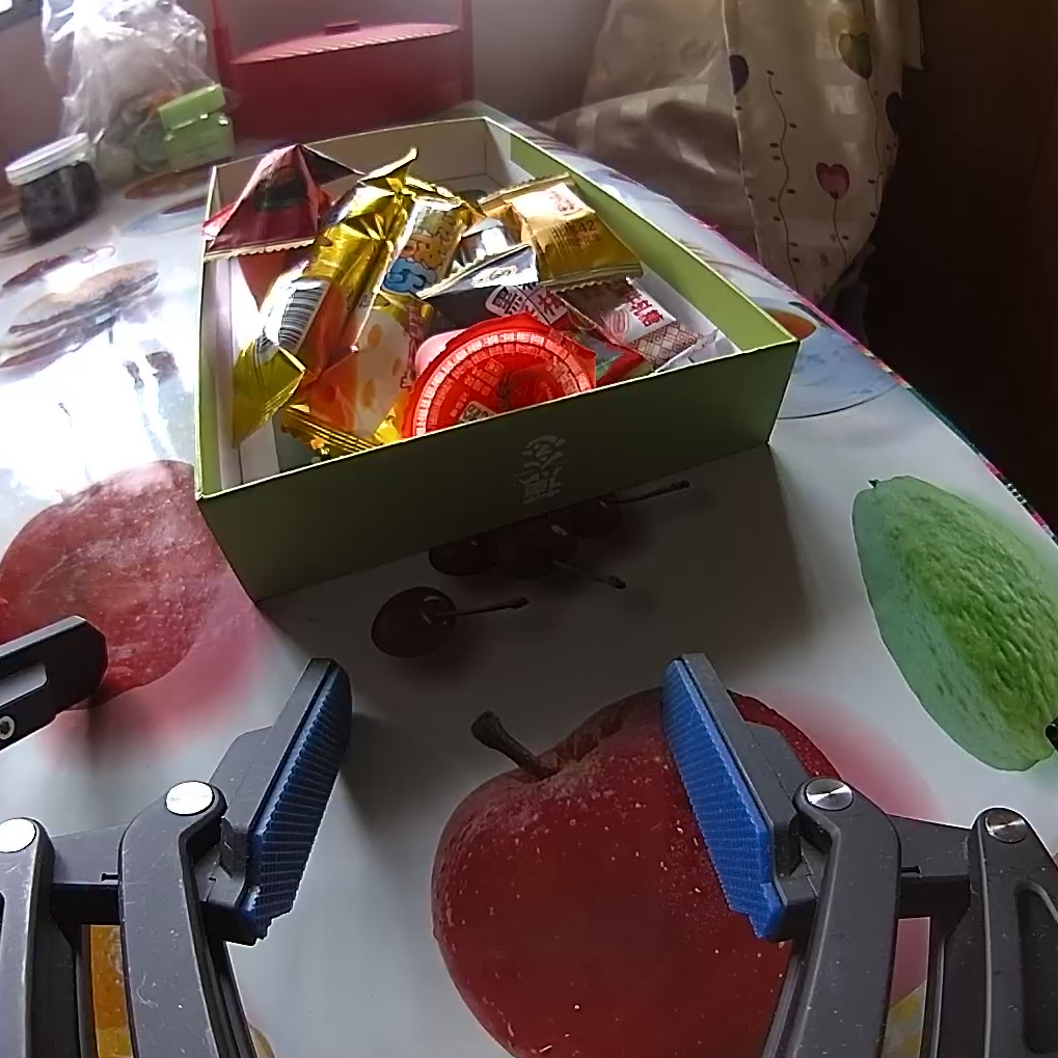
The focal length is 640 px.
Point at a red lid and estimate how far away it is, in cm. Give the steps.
Pixel: (513, 362)
Endpoints: (414, 387), (579, 344)
Apparent size = √((579 − 414)² + (387 − 344)²) = 171 px
Actual size ≈ 3.9 cm
Distance = focal length × actual size / apparent size = 640 × 3.9 / 171 = 14.6 cm
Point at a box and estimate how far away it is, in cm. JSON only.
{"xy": [317, 522], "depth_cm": 13.1}
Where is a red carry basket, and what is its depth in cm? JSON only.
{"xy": [346, 77], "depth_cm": 40.8}
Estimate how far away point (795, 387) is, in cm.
19.0
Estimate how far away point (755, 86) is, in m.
0.510
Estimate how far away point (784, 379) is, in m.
0.156
